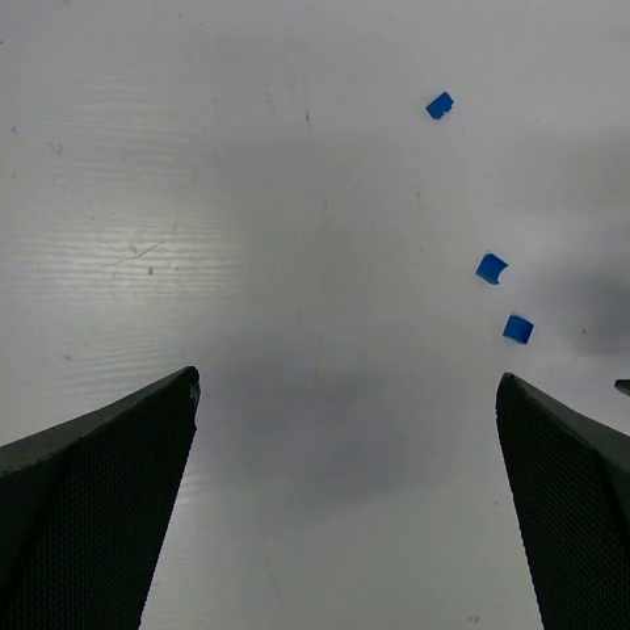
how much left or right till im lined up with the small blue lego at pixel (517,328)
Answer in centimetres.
Right 11.1 cm
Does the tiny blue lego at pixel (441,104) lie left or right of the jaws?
Right
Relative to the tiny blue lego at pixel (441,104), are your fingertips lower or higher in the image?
Lower
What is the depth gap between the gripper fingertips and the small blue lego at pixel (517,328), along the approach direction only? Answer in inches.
5.7 in
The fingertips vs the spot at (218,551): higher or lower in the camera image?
Higher
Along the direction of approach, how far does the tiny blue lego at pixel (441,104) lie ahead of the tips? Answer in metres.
0.246 m
